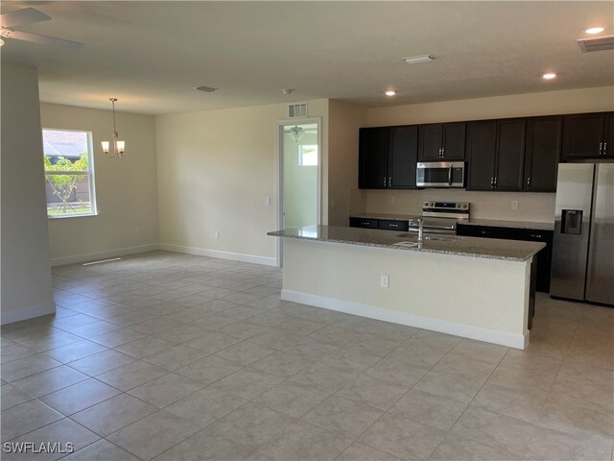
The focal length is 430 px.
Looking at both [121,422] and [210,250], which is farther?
[210,250]

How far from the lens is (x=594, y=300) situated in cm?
505

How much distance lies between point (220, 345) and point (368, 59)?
2.95 metres

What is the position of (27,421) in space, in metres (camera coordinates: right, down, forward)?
(-1.72, 1.17, 2.66)

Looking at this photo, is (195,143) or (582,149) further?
(195,143)

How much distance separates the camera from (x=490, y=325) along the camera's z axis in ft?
12.8

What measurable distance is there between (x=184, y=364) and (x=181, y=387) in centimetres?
39

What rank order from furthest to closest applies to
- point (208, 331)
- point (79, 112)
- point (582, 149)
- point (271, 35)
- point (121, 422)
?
1. point (79, 112)
2. point (582, 149)
3. point (208, 331)
4. point (271, 35)
5. point (121, 422)

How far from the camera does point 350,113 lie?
678cm

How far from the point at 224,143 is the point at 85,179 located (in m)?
2.47

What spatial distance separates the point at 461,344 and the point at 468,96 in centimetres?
377

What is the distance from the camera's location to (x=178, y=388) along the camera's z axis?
3.07 meters

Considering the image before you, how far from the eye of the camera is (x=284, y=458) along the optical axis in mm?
2311

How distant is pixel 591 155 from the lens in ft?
17.4

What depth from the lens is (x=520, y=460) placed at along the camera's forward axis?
2283mm

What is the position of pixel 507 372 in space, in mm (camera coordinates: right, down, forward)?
(1537, 1082, 3314)

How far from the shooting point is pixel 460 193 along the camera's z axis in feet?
21.5

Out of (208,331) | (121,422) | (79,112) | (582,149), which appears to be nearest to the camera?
(121,422)

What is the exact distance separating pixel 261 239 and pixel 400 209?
2.36 metres

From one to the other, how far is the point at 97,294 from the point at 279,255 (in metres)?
2.73

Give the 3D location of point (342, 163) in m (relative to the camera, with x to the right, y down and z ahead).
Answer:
(0.54, -1.02, 6.62)

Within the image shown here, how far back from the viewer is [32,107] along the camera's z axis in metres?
4.44

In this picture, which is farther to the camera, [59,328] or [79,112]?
[79,112]
